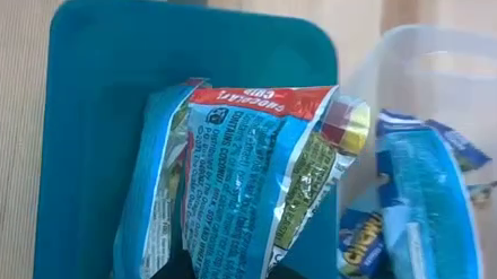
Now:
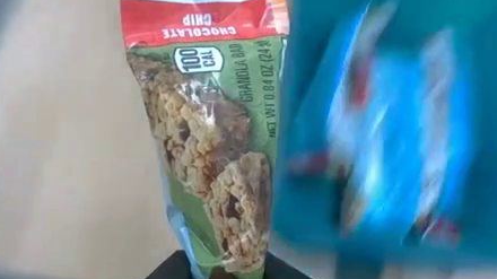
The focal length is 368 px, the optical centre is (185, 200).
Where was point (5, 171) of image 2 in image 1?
out of view
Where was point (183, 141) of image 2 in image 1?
moved
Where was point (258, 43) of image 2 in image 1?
moved
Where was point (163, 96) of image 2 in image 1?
moved
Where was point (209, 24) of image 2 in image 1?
moved
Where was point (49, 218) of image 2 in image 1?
out of view
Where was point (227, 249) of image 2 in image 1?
moved
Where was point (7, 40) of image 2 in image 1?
out of view
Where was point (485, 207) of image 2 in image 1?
out of view
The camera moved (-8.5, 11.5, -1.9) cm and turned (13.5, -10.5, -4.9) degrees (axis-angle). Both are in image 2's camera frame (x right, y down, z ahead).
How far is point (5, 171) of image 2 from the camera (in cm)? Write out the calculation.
In image 1: out of view, so can't triangulate
Estimated depth ≈ 22.0 cm
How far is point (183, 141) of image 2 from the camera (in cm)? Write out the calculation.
In image 1: it moved, so can't triangulate
Estimated depth ≈ 8.4 cm
